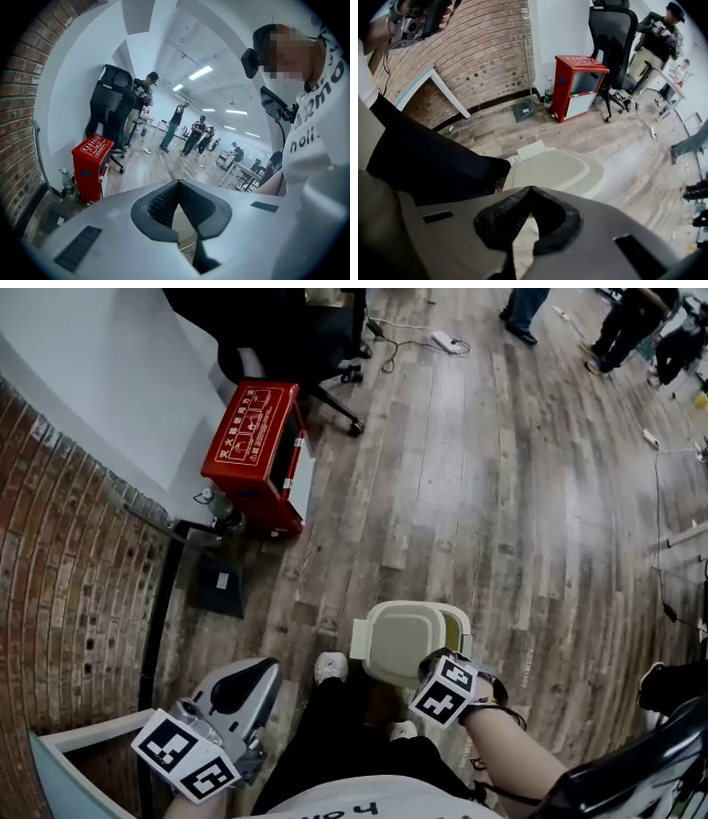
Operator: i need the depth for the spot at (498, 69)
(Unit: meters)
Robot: Approx. 0.73 m
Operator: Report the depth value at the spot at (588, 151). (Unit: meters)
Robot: Approx. 0.70 m
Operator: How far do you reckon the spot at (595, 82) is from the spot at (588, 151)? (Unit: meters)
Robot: Approx. 0.58 m
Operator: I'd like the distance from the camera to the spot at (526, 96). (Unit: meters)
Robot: Approx. 1.08 m
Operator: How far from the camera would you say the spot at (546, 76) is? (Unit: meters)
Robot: Approx. 0.69 m
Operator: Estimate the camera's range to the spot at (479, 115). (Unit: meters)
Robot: Approx. 1.01 m
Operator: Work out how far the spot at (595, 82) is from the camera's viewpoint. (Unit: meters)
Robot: Approx. 0.56 m
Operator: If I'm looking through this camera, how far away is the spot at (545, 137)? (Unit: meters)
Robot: Approx. 0.79 m
